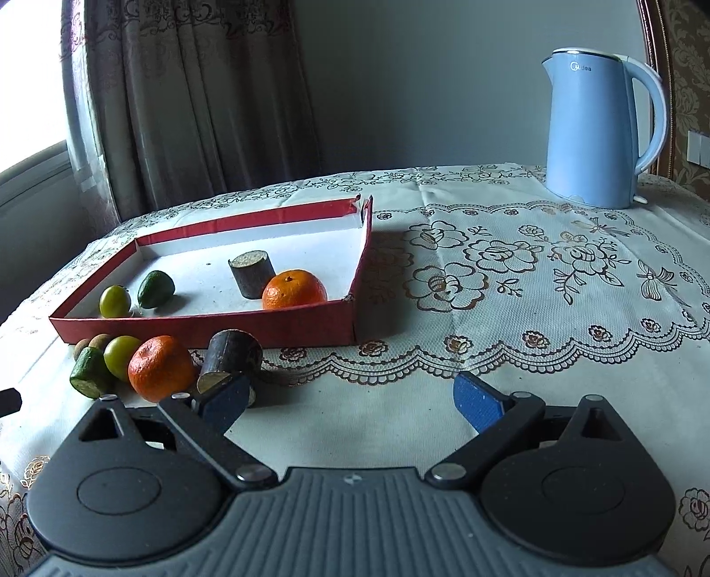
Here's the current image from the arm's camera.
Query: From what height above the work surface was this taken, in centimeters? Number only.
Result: 13.9
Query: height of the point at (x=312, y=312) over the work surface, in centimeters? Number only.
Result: 2.9
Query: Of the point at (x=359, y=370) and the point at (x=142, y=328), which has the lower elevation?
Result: point at (x=359, y=370)
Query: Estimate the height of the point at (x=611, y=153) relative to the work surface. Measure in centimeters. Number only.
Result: 7.6
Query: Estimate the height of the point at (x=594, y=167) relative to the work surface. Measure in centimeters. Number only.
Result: 5.2
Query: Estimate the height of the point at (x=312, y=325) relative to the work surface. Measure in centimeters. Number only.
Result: 1.8
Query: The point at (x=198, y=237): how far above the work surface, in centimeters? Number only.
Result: 1.9
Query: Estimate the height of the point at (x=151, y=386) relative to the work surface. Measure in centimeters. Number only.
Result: 1.9
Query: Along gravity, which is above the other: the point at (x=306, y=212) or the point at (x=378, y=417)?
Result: point at (x=306, y=212)
